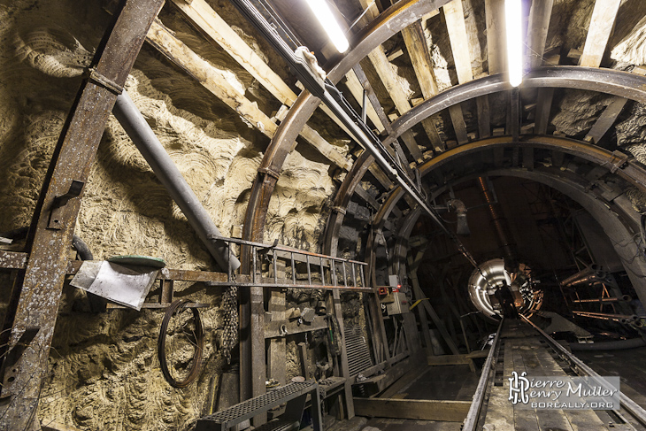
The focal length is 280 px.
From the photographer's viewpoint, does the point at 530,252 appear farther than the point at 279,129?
Yes

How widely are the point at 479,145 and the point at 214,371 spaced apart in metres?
7.53

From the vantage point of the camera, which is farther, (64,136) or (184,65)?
(184,65)

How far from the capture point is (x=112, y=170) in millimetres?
3301

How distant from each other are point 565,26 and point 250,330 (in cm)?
705

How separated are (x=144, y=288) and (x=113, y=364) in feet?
3.15

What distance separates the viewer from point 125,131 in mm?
3246

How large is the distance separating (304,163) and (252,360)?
368cm

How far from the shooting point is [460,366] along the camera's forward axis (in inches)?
344

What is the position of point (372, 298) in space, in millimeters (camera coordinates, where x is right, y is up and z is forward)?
(1371, -2281, 7680)

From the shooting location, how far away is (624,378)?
584cm

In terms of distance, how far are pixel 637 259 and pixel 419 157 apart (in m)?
5.70

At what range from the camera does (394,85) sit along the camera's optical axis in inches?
203

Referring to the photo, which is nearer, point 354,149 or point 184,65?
point 184,65

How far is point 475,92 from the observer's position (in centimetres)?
530

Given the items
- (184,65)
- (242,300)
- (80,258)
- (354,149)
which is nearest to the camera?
(80,258)

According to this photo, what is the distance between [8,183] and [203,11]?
2.74m

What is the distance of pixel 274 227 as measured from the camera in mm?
5508

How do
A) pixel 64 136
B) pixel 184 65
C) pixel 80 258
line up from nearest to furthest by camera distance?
pixel 64 136
pixel 80 258
pixel 184 65

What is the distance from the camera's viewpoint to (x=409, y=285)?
33.8 ft

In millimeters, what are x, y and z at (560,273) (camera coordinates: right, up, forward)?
(12374, -2996, 14586)

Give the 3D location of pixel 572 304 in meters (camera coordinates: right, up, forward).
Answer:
(13.01, -4.60, 14.57)

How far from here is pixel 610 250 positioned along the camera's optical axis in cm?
894
